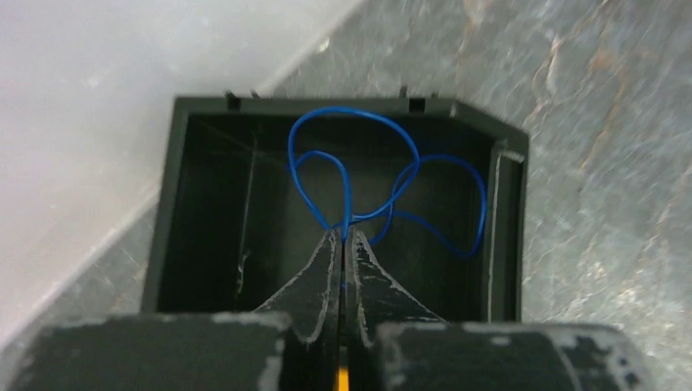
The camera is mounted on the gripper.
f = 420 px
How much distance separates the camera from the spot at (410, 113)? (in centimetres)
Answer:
I'd estimate 18.6 centimetres.
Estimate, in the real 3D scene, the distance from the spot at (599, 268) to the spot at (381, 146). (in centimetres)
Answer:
Close to 13.8 centimetres.
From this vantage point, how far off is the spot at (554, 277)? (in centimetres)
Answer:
Its depth is about 23.5 centimetres.
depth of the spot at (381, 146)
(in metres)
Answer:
Around 0.237 metres.
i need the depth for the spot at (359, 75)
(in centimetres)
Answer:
Its depth is about 27.7 centimetres.
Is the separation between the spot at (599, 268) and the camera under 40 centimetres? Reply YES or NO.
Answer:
YES
